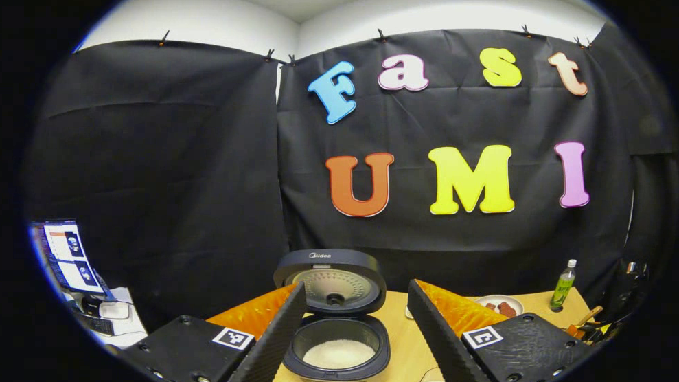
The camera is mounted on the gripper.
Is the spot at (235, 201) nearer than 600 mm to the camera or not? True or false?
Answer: False
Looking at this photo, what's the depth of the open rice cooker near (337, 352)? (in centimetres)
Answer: 39.4 cm, roughly.
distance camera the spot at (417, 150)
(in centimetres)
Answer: Roughly 82.2 cm.
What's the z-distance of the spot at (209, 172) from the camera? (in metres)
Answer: It's roughly 0.854 m from the lens.
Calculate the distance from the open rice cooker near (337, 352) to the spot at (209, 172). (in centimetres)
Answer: Best guess: 90.2 cm.
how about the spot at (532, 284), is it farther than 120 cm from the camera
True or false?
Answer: False
